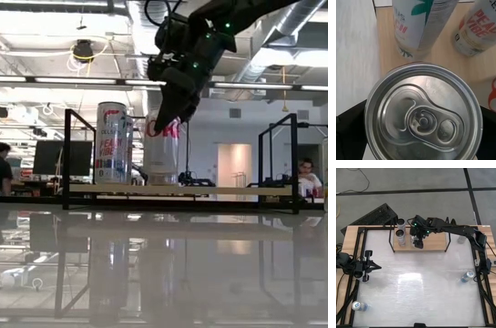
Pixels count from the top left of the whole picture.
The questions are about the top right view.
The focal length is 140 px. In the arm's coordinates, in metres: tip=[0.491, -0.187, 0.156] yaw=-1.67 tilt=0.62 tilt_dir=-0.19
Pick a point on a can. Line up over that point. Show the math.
Can: at (423, 116)
Where the gripper would land: (419, 105)
Gap right in the picture ≈ -0.002 m
Gap up in the picture ≈ -0.008 m
Picture right, in the arm's axes = (cos(yaw), sin(yaw)) = (cos(-1.67), sin(-1.67)) = (-0.099, -0.995)
Picture up, in the arm's axes = (-sin(yaw), cos(yaw)) = (0.995, -0.099)
Move = gap right * picture right + gap up * picture up = -0.002 * (-0.099, -0.995) + (-0.008) * (0.995, -0.099) = (-0.008, 0.003) m
New position = tip + move = (0.491, -0.187) + (-0.008, 0.003) = (0.483, -0.184) m
Length of the move = sqrt((-0.008)^2 + 0.003^2) = 0.009 m
Lined up already (within 0.02 m)? 0.009 < 0.02, so yes
